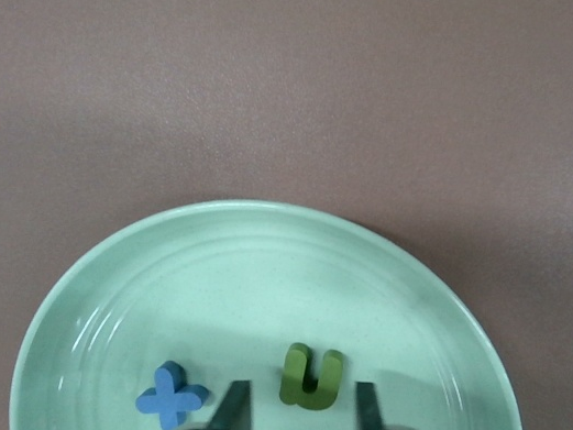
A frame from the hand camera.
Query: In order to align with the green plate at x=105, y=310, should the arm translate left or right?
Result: left
